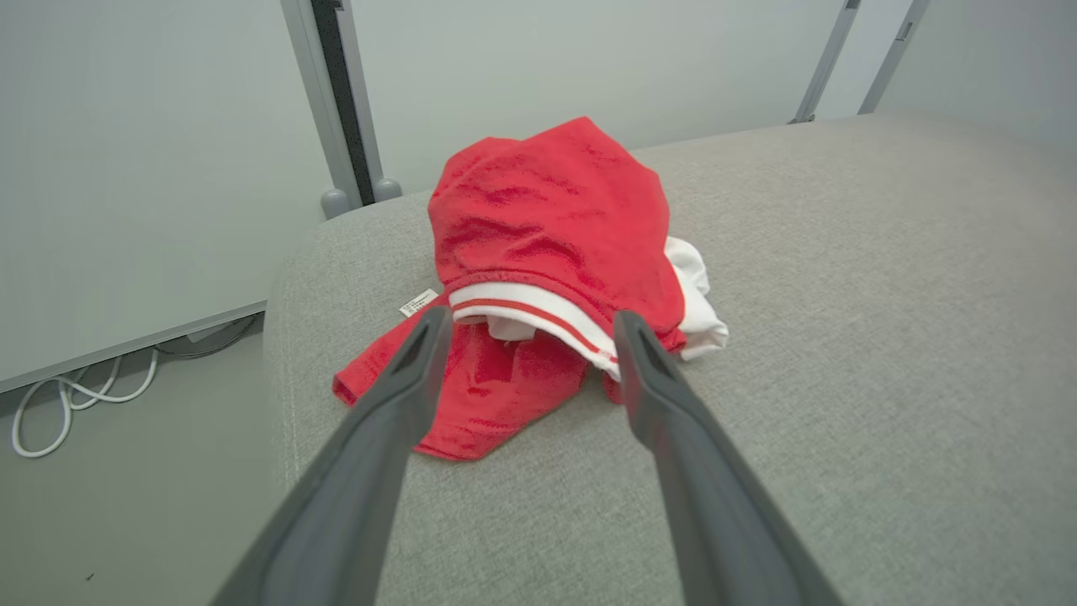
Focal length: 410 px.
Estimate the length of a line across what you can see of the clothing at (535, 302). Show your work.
Actual span ≈ 14.3 cm
Endpoints: (465, 149), (576, 391)
Span in the image = √((576 − 465)² + (391 − 149)²) = 266 px
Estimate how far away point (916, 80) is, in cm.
76.9
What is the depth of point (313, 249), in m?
0.339
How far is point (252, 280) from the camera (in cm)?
63.5
